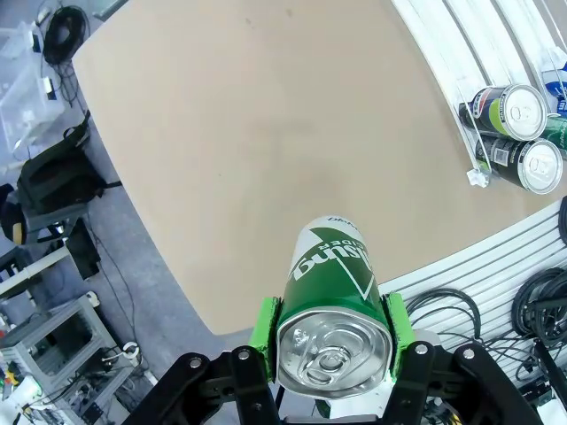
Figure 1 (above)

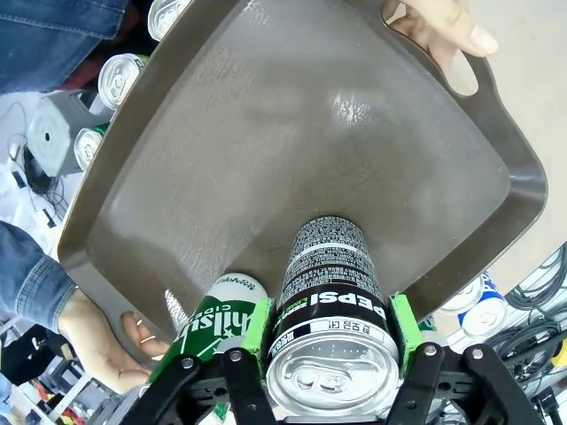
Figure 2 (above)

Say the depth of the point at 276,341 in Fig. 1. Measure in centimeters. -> Roughly 12.0 centimeters
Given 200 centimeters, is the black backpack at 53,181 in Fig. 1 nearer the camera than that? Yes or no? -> Yes
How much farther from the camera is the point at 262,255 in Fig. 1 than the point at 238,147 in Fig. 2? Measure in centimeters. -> 24.7 centimeters
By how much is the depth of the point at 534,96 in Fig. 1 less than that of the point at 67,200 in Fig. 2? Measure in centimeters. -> 141.6 centimeters
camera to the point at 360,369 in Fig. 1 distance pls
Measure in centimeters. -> Roughly 11.1 centimeters
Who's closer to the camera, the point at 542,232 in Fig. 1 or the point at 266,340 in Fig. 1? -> The point at 266,340 in Fig. 1
